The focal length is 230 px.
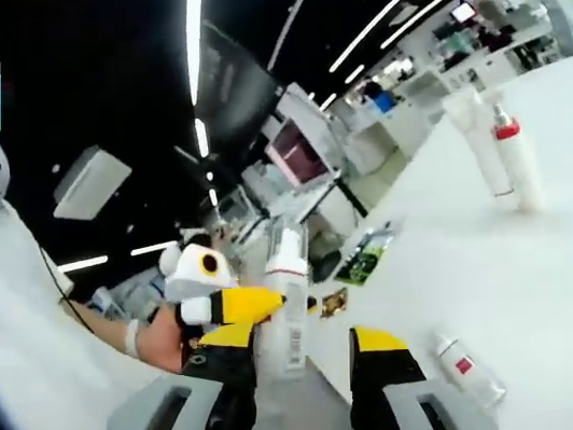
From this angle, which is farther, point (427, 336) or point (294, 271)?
point (427, 336)

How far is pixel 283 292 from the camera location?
0.15 meters

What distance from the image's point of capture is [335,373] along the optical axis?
0.26m

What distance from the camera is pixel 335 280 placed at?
1.568 ft

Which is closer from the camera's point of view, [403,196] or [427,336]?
[427,336]

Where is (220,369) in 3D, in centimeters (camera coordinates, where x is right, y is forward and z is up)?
(-2.3, 6.2, -5.1)

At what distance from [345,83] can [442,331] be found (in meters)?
4.74

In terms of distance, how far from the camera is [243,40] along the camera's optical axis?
2.43 metres

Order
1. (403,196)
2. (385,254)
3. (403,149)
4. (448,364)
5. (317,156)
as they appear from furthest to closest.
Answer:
1. (403,149)
2. (317,156)
3. (403,196)
4. (385,254)
5. (448,364)

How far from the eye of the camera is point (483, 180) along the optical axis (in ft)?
1.03

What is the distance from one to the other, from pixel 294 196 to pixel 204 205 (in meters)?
3.83

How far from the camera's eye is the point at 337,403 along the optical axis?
215 mm

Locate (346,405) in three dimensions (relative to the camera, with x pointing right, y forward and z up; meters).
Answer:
(0.070, 0.204, -0.238)

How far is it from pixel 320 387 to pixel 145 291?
4.50 m

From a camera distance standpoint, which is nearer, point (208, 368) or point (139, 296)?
point (208, 368)

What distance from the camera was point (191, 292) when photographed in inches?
8.47

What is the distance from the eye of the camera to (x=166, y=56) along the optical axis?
1699 mm

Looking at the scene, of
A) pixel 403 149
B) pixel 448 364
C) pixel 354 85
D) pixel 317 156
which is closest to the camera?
pixel 448 364

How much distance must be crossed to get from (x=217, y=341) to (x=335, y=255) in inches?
19.45

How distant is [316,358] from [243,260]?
1542 millimetres

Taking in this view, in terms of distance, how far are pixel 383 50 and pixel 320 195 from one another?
14.567 ft

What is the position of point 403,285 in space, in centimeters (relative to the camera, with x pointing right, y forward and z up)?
(18.0, 30.9, -10.8)

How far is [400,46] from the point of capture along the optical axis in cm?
297.6
